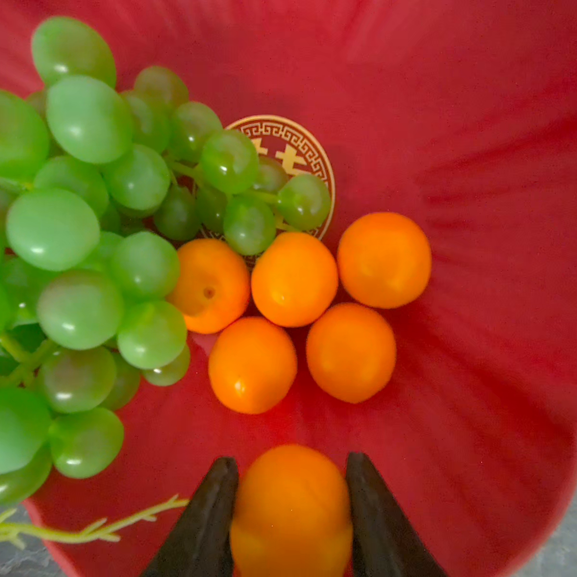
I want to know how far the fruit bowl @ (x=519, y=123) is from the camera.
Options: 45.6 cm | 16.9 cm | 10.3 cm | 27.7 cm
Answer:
10.3 cm
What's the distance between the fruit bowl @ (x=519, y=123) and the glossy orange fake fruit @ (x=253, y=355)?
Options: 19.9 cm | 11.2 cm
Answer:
11.2 cm
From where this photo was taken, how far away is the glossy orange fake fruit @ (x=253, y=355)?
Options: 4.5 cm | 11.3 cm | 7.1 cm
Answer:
11.3 cm
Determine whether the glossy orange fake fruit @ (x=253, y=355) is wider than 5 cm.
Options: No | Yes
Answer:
No
